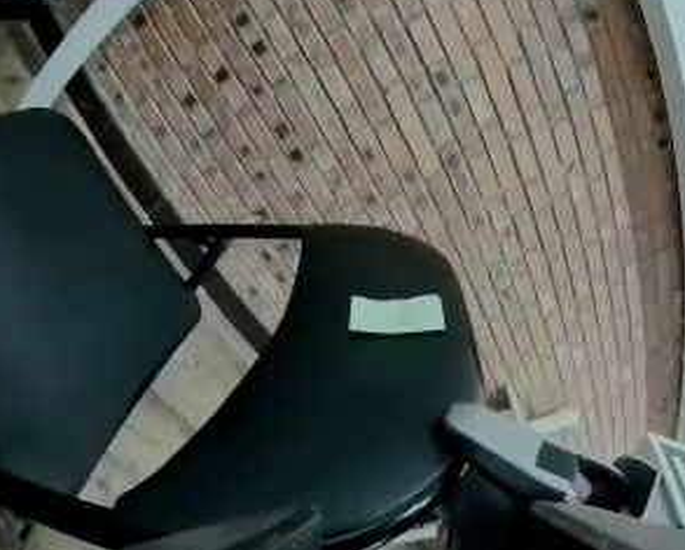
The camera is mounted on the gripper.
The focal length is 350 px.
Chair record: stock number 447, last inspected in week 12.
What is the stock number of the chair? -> 447
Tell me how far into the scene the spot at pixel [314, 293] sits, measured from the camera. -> The depth is 31.1 cm.
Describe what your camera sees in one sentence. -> A pale green strip of paper lies on the seat of a black chair in front of a brick wall, with part of a grey gripper at the lower right.
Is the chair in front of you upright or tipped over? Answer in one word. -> Upright
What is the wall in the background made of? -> Brick
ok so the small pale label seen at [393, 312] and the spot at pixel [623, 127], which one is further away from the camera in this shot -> It would be the spot at pixel [623, 127].
